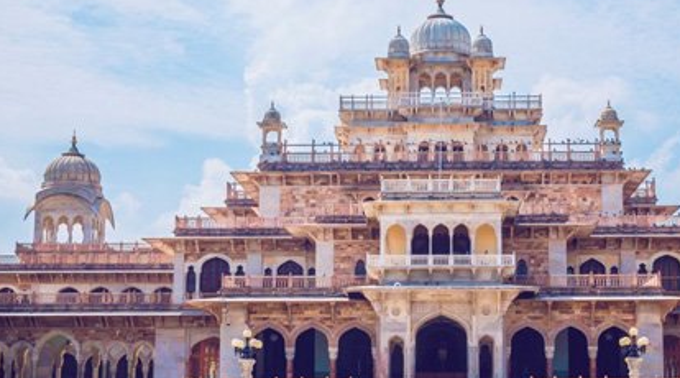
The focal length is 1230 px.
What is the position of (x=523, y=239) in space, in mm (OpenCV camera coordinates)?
(7041, 1932, 46818)

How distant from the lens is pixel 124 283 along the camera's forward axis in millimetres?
55971

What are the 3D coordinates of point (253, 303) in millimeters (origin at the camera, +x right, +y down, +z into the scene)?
(-3107, 4153, 45133)

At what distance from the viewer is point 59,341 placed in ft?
170

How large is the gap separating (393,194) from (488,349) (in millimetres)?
6526

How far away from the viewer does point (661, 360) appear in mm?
43446

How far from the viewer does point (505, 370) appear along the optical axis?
42992 mm

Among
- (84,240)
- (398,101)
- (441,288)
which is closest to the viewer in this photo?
(441,288)

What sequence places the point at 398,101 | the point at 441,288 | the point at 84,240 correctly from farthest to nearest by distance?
the point at 84,240 → the point at 398,101 → the point at 441,288

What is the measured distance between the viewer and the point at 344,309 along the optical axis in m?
45.5

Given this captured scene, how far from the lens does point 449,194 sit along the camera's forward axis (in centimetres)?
4405

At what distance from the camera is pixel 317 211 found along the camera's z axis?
49923 mm

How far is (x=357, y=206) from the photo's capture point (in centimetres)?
4928

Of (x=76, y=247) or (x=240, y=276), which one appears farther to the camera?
(x=76, y=247)

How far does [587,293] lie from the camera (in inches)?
1744

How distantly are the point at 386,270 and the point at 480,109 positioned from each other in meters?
11.9

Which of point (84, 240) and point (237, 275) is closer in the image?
point (237, 275)

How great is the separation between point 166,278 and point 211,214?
450 centimetres

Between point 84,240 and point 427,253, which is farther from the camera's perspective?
point 84,240

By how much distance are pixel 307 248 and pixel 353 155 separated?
15.6ft

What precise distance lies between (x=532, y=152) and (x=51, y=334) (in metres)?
21.1

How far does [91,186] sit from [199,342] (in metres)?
17.6

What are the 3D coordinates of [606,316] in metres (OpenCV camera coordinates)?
(9.77, 4.67, 44.39)
